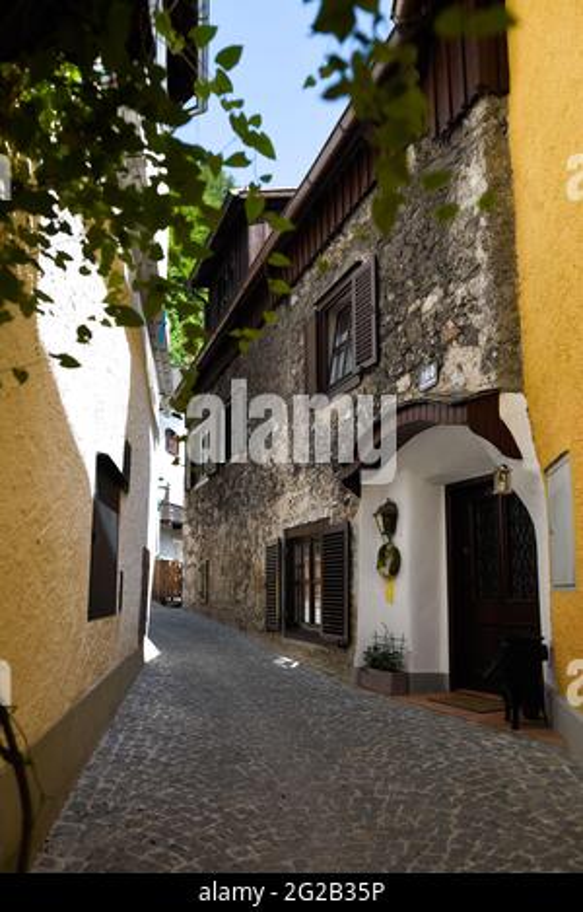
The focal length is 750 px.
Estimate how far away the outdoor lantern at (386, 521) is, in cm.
737.1
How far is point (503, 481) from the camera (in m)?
5.625
